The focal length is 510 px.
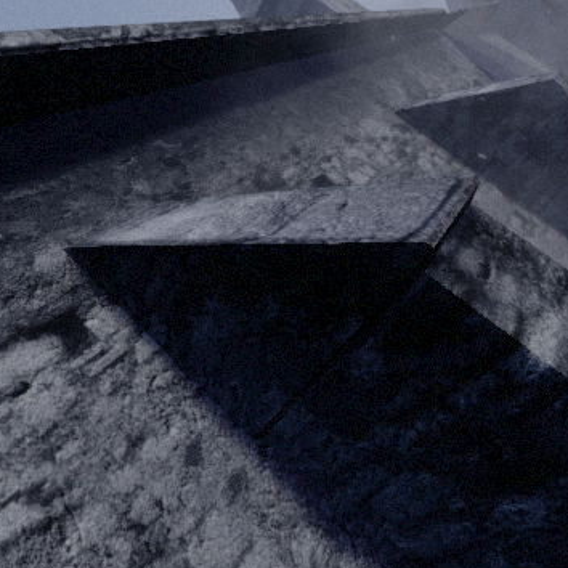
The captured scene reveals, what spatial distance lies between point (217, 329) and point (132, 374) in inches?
17.5

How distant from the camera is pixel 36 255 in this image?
236 cm

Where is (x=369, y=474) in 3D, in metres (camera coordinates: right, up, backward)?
(0.31, -0.70, -2.10)

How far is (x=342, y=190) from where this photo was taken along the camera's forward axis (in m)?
2.23

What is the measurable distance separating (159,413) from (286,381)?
57 centimetres

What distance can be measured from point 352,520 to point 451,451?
2.15 ft

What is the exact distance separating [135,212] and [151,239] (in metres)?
0.74

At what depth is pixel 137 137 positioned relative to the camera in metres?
3.27

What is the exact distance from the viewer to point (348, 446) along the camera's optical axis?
2.09 meters

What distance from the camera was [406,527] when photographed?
6.99 ft

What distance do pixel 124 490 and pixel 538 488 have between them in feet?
4.54

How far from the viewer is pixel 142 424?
2.12 meters

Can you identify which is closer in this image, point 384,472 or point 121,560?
point 121,560

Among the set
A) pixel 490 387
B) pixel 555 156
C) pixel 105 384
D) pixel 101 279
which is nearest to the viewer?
pixel 490 387

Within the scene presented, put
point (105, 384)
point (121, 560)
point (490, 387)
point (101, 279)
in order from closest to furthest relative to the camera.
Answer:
1. point (490, 387)
2. point (121, 560)
3. point (105, 384)
4. point (101, 279)

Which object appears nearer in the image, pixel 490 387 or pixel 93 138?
pixel 490 387

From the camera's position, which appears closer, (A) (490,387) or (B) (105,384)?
(A) (490,387)

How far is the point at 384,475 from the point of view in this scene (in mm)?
2063

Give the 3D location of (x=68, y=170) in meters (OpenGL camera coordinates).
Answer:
(-1.24, 0.65, -2.79)

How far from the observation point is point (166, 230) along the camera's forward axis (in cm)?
228

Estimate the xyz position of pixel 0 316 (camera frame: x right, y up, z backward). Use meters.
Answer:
(-1.19, -0.13, -2.10)

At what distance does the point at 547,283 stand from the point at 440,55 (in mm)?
7632

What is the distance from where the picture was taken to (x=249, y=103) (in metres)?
4.27
